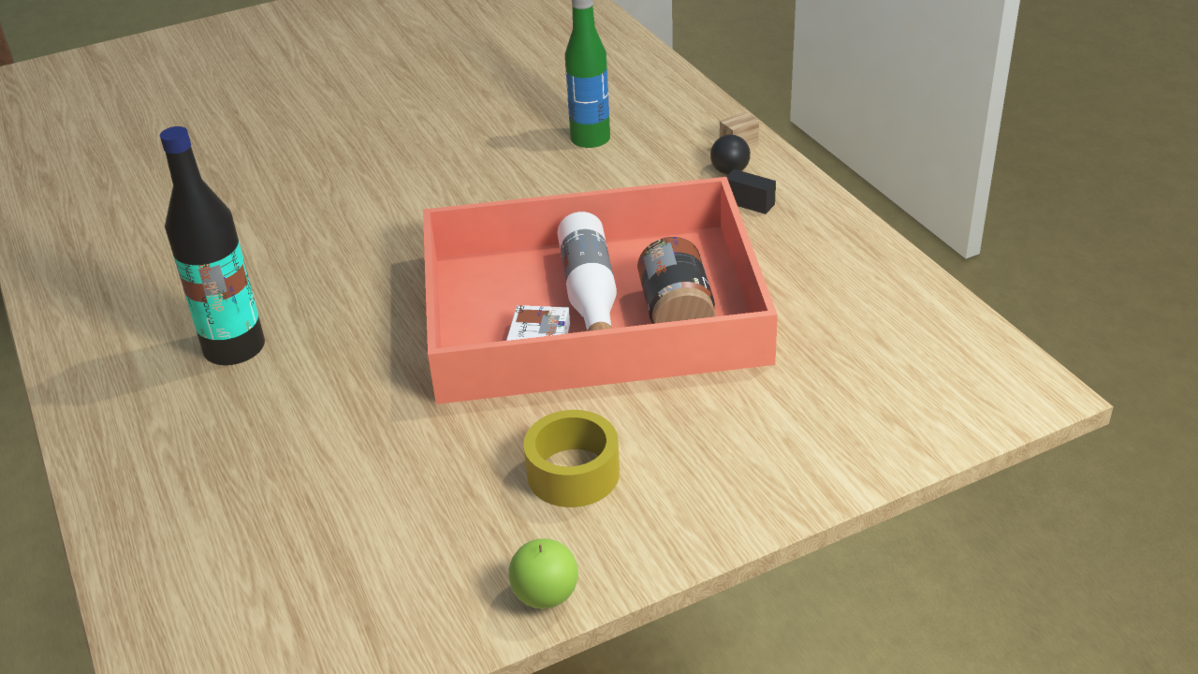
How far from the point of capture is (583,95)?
192.5cm

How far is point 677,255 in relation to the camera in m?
1.61

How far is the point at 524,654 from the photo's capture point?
126.4 centimetres

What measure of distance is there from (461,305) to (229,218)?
31.0cm

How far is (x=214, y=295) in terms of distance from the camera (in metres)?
1.56

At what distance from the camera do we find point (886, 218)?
130.81 inches

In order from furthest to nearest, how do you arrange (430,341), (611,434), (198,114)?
(198,114) > (430,341) > (611,434)

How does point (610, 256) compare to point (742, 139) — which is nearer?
point (610, 256)

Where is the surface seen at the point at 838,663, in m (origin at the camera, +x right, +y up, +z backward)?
(0.410, -0.559, -2.288)

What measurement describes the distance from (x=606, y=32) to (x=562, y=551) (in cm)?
122.6

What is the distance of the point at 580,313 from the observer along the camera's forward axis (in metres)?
1.62

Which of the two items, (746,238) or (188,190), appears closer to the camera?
(188,190)

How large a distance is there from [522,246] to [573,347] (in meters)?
0.30

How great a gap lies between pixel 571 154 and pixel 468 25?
482mm

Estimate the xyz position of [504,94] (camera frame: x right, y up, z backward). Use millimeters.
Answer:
(-149, 386, -2120)

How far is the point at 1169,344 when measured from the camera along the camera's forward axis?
2898 mm

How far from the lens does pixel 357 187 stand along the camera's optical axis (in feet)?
6.31
